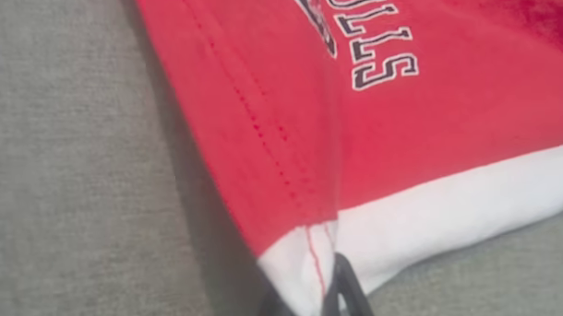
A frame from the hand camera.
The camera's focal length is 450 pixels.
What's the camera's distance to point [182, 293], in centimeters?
10.2
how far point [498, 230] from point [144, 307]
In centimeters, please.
10.3
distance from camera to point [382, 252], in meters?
0.115
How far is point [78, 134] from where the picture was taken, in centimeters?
11.3
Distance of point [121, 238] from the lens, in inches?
4.1
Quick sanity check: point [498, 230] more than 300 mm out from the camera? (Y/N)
N
